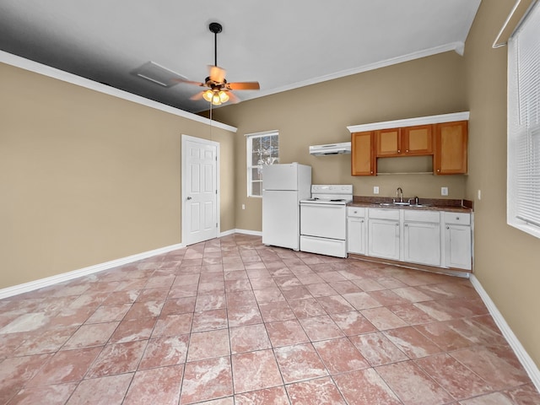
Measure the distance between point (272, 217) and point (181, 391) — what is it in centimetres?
334

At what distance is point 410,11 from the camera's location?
286 cm

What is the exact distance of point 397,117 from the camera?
394 centimetres

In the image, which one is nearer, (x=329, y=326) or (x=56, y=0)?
(x=329, y=326)

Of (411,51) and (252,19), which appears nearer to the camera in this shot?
(252,19)

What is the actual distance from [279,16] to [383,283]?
137 inches

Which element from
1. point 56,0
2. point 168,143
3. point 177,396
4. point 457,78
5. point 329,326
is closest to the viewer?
point 177,396

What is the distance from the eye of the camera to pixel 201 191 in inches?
198

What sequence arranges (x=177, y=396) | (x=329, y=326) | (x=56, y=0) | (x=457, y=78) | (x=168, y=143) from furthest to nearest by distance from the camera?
(x=168, y=143) → (x=457, y=78) → (x=56, y=0) → (x=329, y=326) → (x=177, y=396)

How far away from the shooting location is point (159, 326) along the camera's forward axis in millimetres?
2059

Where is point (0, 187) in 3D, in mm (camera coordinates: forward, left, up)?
(2588, 2907, 159)

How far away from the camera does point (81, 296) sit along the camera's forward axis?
2617mm

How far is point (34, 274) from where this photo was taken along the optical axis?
111 inches

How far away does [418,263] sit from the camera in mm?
3348

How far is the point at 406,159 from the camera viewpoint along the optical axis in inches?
151

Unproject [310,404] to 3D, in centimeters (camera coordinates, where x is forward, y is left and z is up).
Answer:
(130, -22, -109)

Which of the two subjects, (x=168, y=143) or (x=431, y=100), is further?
(x=168, y=143)

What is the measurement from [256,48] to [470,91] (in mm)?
2991

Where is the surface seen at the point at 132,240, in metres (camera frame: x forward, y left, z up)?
(3.85, 2.20, -0.60)

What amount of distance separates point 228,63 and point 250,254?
3237 millimetres

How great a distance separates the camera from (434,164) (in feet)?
11.1

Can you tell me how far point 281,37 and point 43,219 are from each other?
3.85 m

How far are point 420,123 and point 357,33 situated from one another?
1529mm
